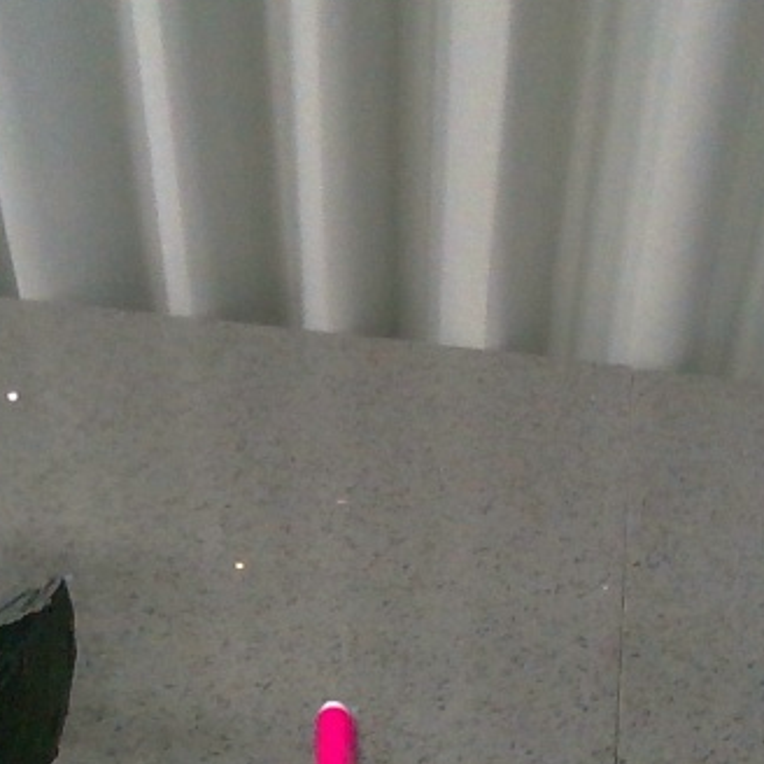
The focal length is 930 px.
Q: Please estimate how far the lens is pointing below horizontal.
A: 29 deg
